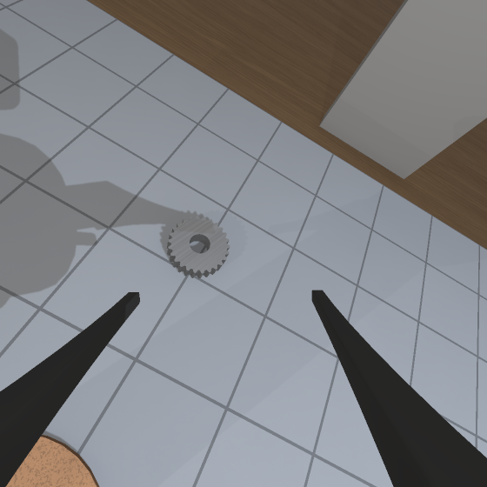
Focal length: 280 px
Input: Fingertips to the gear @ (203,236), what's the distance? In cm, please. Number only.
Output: 8.0
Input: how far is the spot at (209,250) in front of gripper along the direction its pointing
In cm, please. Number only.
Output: 7.0
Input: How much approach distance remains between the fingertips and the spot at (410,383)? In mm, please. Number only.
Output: 66
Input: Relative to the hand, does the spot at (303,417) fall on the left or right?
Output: right
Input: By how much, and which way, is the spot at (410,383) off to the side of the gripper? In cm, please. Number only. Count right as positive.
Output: 12.5
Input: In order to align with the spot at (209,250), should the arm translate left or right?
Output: left
